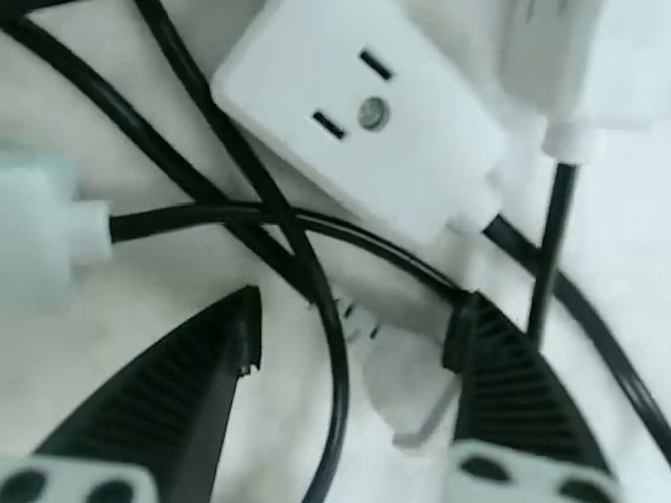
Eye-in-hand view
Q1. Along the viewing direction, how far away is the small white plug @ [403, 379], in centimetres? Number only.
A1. 12.4

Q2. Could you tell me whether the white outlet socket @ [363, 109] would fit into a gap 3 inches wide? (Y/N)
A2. Y.

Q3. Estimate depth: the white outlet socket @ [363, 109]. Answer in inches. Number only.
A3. 3.6

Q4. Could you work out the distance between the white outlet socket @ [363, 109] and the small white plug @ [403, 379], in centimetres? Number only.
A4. 6.5

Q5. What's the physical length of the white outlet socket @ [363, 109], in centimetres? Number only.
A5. 5.3

